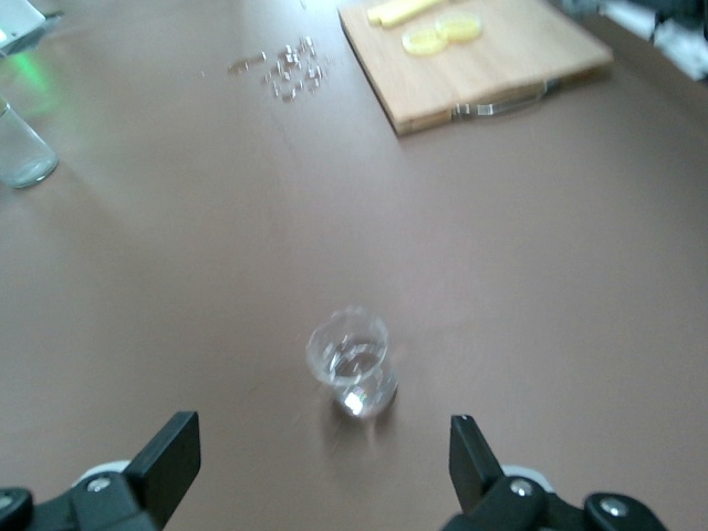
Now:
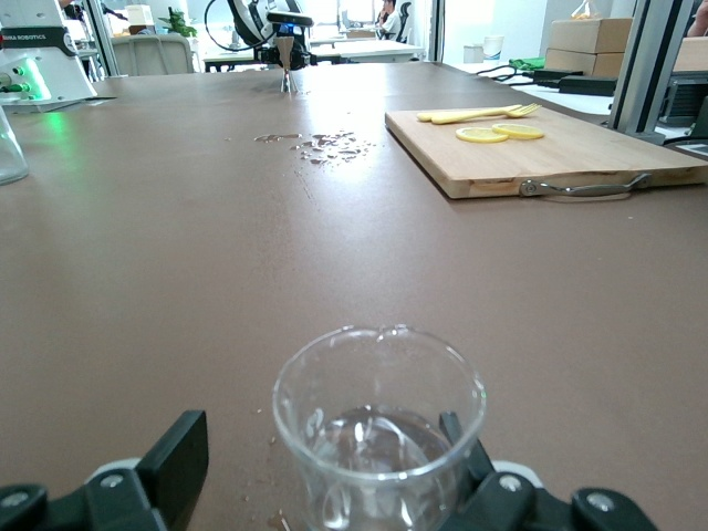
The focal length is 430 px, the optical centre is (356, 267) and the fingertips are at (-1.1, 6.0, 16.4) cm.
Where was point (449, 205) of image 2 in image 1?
[397, 142]
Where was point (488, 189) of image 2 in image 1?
[426, 123]
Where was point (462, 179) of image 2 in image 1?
[404, 120]
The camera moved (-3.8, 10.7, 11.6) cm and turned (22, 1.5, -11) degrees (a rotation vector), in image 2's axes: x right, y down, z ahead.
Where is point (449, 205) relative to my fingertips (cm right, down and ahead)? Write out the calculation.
Match in image 1: (397, 142)
Lens distortion: small
Corrected for the turn = (397, 142) rotated by (-22, -1.5, 11) degrees = (391, 318)
Parallax in y = 318 − 205 = 113 px
Pixels from centre = 318 − 267 = 51 px
Depth = (focal length × move down − pixels from centre × move ahead) / parallax = (430 × 10.7 − 51 × 11.6) / 113 = (4601 − 591.6) / 113 = 4009.4 / 113 = 35.5 cm
Right of the camera = (x − centre x) × depth / focal length = (449 − 356) × 35.5 / 430 = 7.7 cm
Down from the camera = (y − centre y) × depth / focal length = (205 − 267) × 35.5 / 430 = -5.1 cm
From the fingertips = (right, down, depth) − fingertips = (7.7, -5.1, 35.5) − (-1.1, 6.0, 16.4) = (8.8, -11.1, 19.1) cm
Is that point where the fingertips would close? no
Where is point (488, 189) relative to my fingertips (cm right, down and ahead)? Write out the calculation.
Match in image 1: (426, 123)
Lens distortion: small
Corrected for the turn = (426, 123) rotated by (-22, -1.5, 11) degrees = (421, 306)
Parallax in y = 306 − 189 = 117 px
Pixels from centre = 306 − 267 = 39 px
Depth = (focal length × move down − pixels from centre × move ahead) / parallax = (430 × 10.7 − 39 × 11.6) / 117 = (4601 − 452.4) / 117 = 4148.6 / 117 = 35.5 cm
Right of the camera = (x − centre x) × depth / focal length = (488 − 356) × 35.5 / 430 = 10.9 cm
Down from the camera = (y − centre y) × depth / focal length = (189 − 267) × 35.5 / 430 = -6.4 cm
From the fingertips = (right, down, depth) − fingertips = (10.9, -6.4, 35.5) − (-1.1, 6.0, 16.4) = (12.0, -12.4, 19.1) cm
Is that point where the fingertips would close? no
